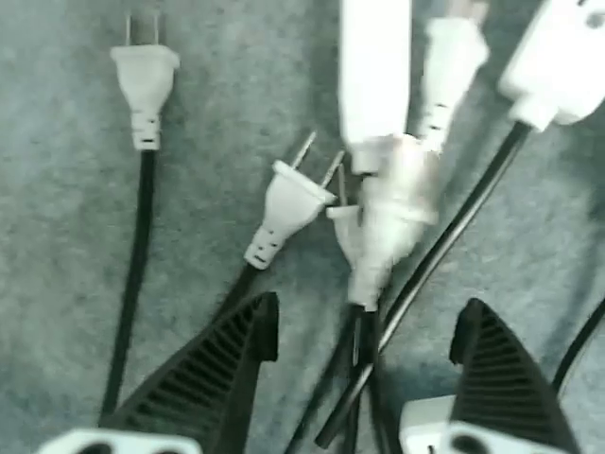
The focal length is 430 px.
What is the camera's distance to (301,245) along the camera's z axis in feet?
0.530

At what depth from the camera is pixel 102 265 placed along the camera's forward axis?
181 millimetres

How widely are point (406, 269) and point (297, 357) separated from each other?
0.175 feet

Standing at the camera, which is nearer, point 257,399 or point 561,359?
point 561,359

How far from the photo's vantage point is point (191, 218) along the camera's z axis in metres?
0.172

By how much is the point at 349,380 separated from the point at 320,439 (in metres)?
0.023

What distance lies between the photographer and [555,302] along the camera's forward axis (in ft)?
0.464

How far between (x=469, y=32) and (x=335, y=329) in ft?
0.362

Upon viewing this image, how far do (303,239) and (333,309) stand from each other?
0.093 feet

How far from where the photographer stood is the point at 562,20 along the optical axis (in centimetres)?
12.3

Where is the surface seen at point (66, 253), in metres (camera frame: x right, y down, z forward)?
(-0.107, 0.011, 0.185)

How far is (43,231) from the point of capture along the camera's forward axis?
18.8 cm

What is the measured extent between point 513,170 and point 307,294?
0.084 m

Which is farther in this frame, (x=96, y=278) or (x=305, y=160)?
(x=96, y=278)

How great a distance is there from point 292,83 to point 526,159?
0.087 meters

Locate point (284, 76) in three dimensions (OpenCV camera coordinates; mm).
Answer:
(-11, -58, 163)

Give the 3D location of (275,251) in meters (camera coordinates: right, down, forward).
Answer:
(-0.014, 0.009, 0.158)

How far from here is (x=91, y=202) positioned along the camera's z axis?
183 millimetres

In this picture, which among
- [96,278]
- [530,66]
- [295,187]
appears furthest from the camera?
[96,278]

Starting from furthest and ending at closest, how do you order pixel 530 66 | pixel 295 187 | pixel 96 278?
1. pixel 96 278
2. pixel 295 187
3. pixel 530 66

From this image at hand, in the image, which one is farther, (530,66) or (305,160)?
(305,160)

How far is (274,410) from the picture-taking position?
164 mm

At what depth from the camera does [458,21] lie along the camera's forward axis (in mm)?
137
